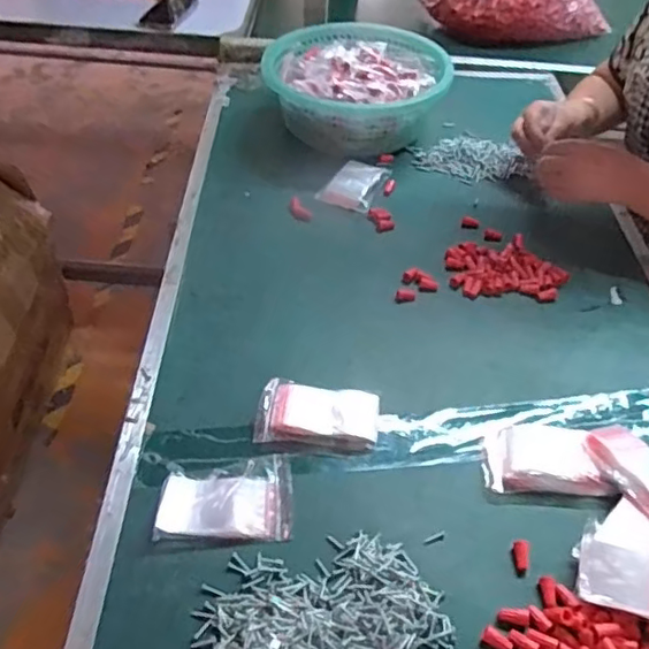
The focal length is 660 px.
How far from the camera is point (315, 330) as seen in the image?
0.741m

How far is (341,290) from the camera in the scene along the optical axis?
2.574ft

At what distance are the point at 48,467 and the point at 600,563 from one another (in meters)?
1.237

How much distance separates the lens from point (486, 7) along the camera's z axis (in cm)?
125.4

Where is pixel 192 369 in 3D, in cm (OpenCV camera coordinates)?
(-13.7, 4.7, 68.8)

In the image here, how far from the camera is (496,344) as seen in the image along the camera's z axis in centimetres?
73.6

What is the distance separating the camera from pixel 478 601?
0.530m

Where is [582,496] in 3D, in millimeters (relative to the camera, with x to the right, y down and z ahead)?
(232, 155, 597)

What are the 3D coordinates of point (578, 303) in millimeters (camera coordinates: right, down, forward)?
(300, -25, 786)

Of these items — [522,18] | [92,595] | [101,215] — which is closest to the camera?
[92,595]

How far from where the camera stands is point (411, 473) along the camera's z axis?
597 millimetres

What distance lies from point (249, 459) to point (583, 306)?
44.0 cm

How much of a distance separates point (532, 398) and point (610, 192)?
31.1 cm

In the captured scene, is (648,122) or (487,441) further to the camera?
(648,122)

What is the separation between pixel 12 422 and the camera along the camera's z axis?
52.40 inches

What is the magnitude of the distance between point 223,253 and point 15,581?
0.855m

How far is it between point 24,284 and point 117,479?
0.921 metres

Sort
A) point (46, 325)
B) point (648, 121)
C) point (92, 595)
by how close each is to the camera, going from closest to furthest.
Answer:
point (92, 595) → point (648, 121) → point (46, 325)

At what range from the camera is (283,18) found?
1456mm

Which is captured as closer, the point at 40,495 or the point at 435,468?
the point at 435,468

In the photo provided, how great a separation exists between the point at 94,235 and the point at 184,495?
1.875 meters

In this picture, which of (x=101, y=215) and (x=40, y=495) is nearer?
(x=40, y=495)

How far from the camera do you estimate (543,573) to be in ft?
1.818
